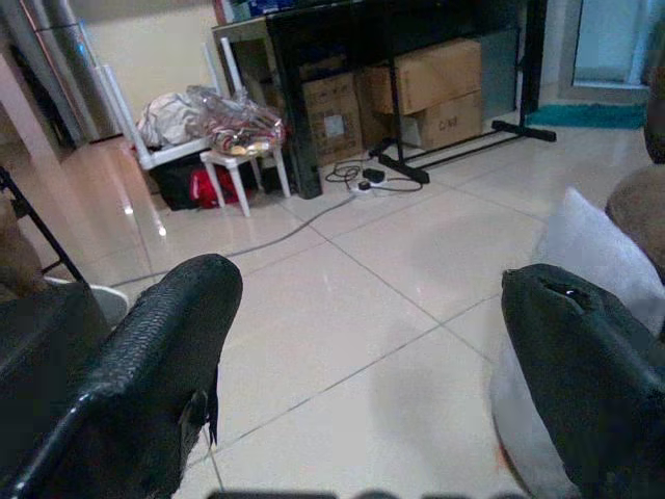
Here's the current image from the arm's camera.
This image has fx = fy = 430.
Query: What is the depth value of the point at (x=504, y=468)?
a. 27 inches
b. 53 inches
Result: a.
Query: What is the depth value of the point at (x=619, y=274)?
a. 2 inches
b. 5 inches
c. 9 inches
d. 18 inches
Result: d.
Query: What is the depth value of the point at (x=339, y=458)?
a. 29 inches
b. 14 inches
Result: a.
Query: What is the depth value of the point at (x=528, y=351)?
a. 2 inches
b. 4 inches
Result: b.
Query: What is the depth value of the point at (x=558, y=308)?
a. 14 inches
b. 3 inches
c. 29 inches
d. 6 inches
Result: b.
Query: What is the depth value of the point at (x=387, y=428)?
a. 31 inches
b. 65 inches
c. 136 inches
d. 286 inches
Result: a.
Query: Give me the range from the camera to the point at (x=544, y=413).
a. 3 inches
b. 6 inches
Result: a.
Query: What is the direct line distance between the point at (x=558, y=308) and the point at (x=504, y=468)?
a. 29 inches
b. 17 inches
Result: a.
